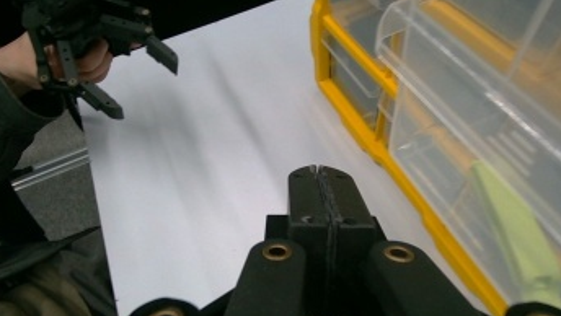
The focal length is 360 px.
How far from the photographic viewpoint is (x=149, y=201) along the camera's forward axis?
16.97 inches

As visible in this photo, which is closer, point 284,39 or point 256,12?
point 284,39

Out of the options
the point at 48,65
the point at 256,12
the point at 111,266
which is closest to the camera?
the point at 48,65

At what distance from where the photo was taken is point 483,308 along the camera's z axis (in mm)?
319

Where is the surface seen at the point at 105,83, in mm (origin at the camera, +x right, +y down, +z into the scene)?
(-279, -118, 566)

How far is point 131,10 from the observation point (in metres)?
0.36

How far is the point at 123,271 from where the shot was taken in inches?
15.07

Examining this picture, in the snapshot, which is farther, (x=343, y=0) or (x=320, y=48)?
(x=320, y=48)

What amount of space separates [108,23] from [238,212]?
0.24 metres

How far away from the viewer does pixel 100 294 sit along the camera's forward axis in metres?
0.47

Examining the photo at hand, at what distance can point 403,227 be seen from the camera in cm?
37.2

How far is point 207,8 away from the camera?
716mm

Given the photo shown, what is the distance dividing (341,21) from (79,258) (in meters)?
0.46

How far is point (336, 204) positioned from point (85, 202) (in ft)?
4.31

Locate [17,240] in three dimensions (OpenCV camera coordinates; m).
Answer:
(-0.442, 0.139, 0.589)

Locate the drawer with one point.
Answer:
(507, 126)

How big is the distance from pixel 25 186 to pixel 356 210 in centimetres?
151.8

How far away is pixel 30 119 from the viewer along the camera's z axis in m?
0.40
